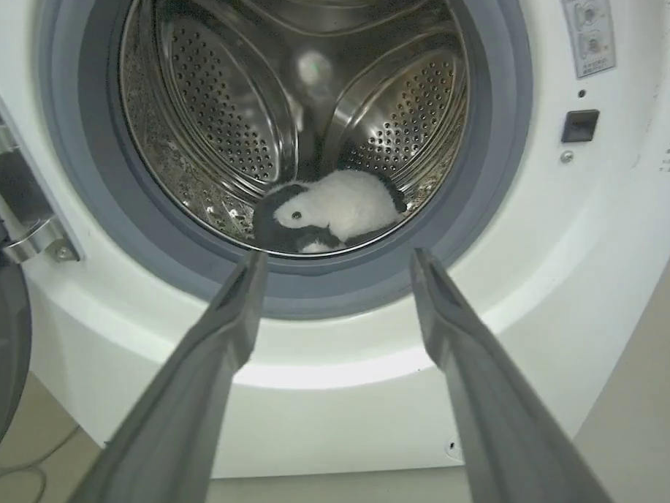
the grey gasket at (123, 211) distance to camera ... 29.1 cm
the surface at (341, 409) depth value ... 40.5 cm
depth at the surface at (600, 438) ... 52.1 cm
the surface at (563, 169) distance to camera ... 26.0 cm
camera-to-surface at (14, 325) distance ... 27.5 cm
